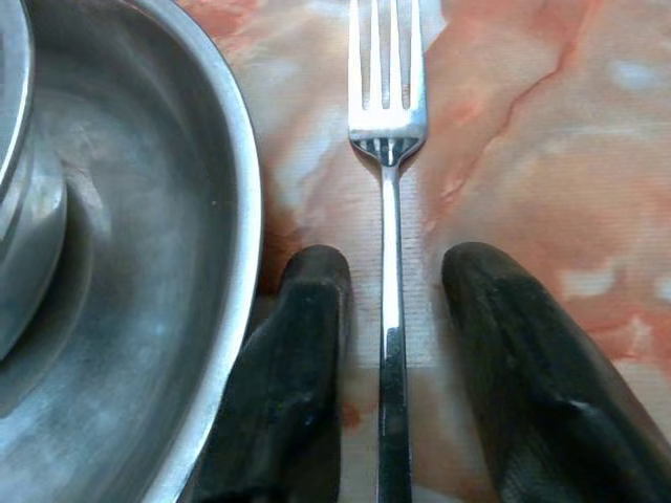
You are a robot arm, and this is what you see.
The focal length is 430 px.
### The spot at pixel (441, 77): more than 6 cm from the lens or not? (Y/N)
Y.

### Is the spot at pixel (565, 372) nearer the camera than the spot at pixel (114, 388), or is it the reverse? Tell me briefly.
The spot at pixel (565, 372).

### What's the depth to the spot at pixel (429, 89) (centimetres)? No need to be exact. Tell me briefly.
13 cm from the camera.

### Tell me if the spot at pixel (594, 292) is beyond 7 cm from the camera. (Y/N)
Y.

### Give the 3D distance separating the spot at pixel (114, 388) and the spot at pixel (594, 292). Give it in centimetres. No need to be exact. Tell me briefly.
They're about 12 cm apart.

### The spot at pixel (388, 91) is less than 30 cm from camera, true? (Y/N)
Y.

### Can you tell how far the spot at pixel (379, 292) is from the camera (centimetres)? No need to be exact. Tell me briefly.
About 11 cm from the camera.

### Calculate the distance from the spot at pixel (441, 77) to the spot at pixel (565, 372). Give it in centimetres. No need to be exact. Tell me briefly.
Just about 10 cm.

